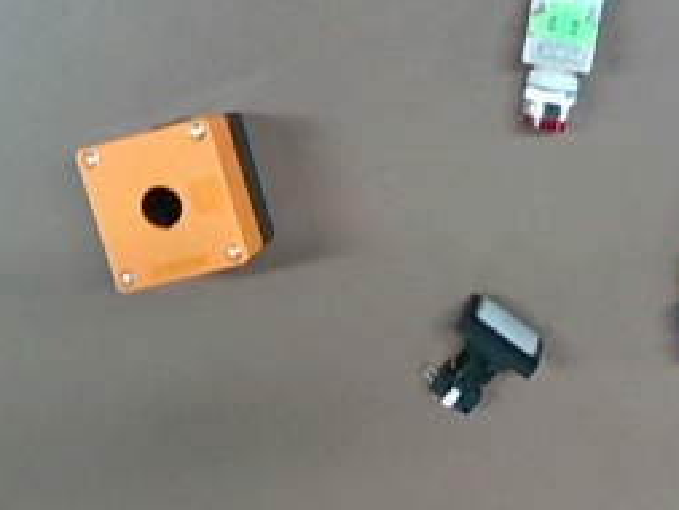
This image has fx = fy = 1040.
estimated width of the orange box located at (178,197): 85 millimeters
